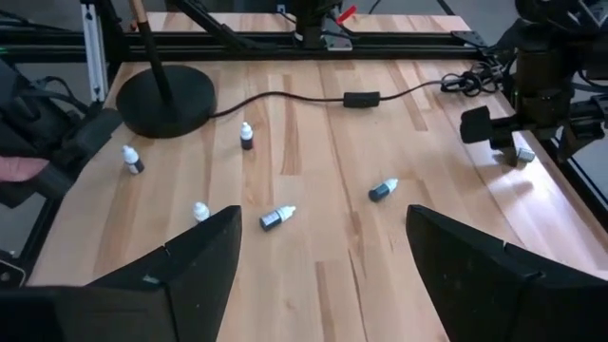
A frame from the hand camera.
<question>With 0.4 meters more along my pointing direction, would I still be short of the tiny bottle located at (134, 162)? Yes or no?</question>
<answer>No.</answer>
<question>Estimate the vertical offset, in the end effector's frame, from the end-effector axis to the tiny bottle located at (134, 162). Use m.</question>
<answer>Down 0.082 meters.</answer>
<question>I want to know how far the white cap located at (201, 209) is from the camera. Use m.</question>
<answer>About 0.362 meters.</answer>
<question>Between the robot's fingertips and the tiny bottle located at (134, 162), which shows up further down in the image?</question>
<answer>The robot's fingertips.</answer>
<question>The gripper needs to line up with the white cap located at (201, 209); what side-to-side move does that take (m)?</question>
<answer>Left 0.129 meters.</answer>
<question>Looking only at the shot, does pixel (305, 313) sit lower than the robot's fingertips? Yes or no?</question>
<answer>Yes.</answer>
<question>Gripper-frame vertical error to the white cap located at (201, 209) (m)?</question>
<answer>Down 0.116 meters.</answer>
